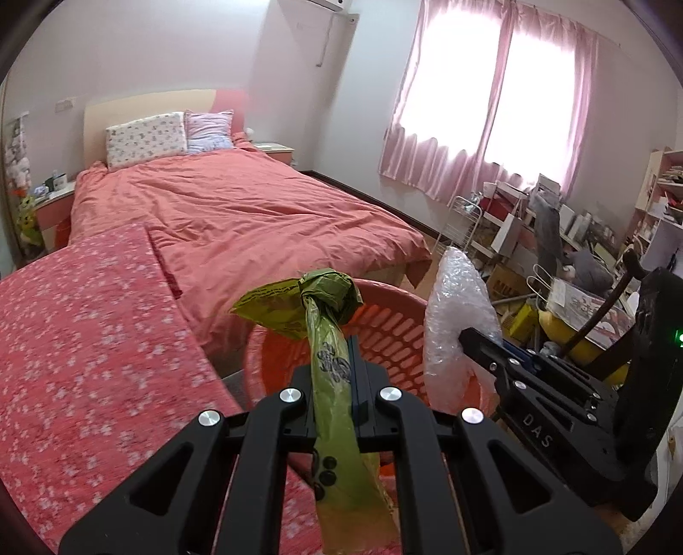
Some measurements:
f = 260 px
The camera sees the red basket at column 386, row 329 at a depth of 405 mm.
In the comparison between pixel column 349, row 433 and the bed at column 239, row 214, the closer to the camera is pixel column 349, row 433.
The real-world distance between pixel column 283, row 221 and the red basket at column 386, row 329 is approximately 736 mm.
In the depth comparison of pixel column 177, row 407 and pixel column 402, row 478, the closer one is pixel column 402, row 478.
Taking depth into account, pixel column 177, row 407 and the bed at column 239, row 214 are 957 mm apart.
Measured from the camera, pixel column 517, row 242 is 1488 mm away.
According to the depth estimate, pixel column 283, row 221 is 1004 mm from the camera.
